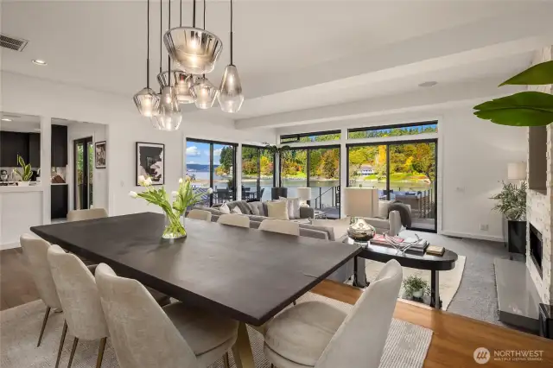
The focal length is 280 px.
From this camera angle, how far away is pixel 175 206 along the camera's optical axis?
215 centimetres

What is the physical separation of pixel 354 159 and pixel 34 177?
8.71 metres

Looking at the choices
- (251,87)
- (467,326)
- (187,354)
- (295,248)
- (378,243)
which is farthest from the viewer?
(251,87)

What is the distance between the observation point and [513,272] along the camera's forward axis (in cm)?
355

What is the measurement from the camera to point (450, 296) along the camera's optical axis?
3090 mm

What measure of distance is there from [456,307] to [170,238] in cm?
290

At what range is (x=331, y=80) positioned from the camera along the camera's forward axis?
145 inches

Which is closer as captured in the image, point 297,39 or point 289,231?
point 289,231

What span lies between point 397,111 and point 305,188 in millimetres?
2856

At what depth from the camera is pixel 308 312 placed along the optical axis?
1.42 meters

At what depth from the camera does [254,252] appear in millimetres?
1747

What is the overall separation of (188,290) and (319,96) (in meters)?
4.84

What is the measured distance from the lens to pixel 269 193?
30.3 ft

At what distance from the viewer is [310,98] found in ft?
18.1

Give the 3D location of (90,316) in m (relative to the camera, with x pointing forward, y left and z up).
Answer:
(1.51, 1.02, -0.72)

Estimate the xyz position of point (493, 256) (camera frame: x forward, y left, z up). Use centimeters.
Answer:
(456, -358, -119)

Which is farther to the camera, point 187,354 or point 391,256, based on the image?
point 391,256

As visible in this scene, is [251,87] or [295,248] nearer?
[295,248]

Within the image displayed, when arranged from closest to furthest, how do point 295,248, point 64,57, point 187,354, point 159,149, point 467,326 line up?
point 187,354, point 295,248, point 467,326, point 64,57, point 159,149

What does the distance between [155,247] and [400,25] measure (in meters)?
3.09

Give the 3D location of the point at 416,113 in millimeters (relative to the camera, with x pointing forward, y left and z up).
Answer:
(6383, -3240, 1625)

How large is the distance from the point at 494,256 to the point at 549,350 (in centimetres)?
318

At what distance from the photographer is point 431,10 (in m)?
2.60
